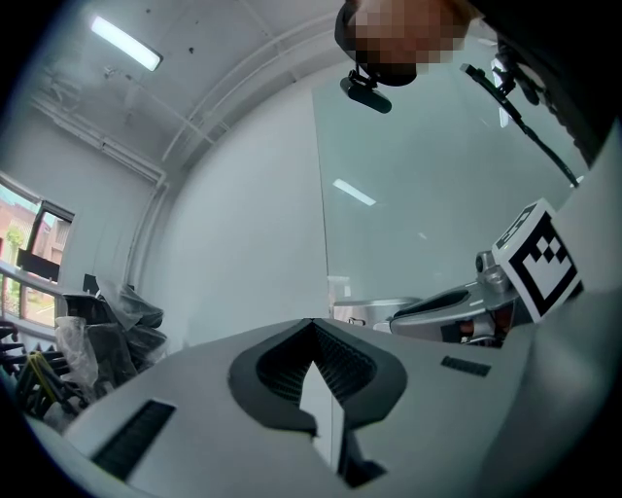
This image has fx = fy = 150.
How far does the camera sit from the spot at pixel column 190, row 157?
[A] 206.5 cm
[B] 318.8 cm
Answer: A
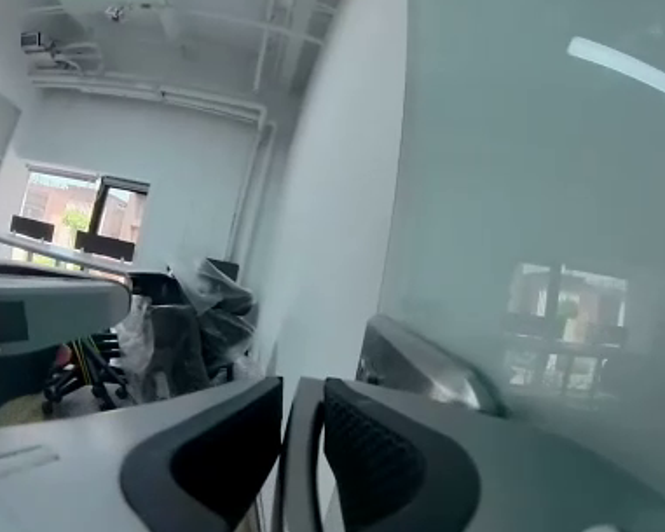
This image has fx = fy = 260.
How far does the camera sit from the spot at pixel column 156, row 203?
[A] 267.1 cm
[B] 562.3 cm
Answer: A
